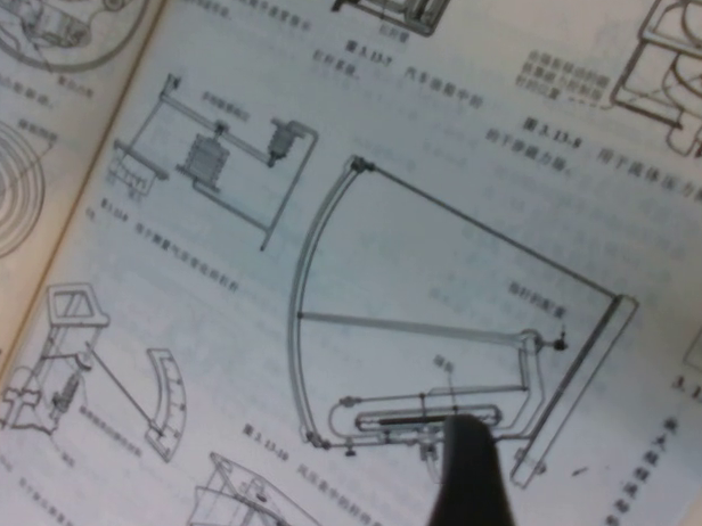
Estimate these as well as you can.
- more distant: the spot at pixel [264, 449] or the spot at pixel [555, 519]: spot at pixel [264, 449]
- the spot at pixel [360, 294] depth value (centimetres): 17.4
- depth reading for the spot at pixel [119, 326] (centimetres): 20.0
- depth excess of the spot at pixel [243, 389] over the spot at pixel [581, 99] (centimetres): 2.6
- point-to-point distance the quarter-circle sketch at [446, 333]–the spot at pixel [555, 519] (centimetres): 4.7
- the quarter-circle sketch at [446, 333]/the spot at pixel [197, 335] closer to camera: quarter-circle sketch at [446, 333]
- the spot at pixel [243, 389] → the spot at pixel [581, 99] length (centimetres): 11.0
